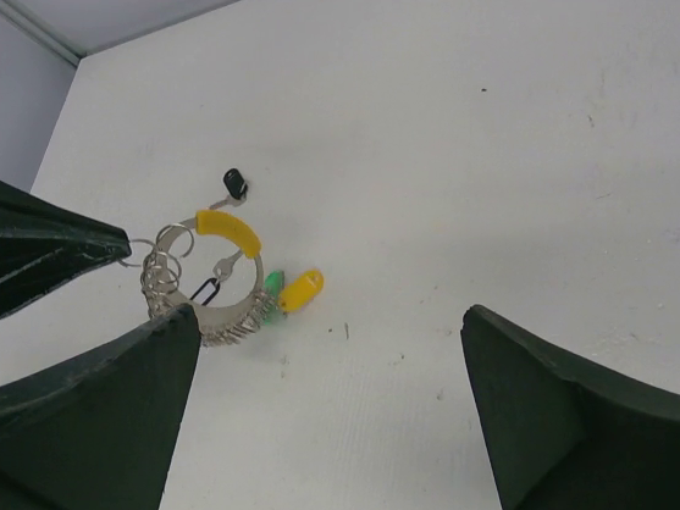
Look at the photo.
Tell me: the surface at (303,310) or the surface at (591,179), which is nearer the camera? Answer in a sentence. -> Out of the surface at (303,310) and the surface at (591,179), closest to the camera is the surface at (591,179).
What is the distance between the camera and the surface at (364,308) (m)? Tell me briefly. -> The surface at (364,308) sits 0.415 m from the camera.
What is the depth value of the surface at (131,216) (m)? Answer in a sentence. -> The camera sees the surface at (131,216) at a depth of 0.613 m.
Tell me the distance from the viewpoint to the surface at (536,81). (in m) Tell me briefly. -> The surface at (536,81) is at a depth of 0.418 m.
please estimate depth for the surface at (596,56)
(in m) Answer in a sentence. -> Along the camera's viewing axis, the surface at (596,56) is 0.400 m out.
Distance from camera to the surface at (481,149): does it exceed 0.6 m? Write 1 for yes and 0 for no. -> 0
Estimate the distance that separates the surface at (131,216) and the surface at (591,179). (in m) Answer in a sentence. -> From the surface at (131,216) to the surface at (591,179) it is 0.527 m.
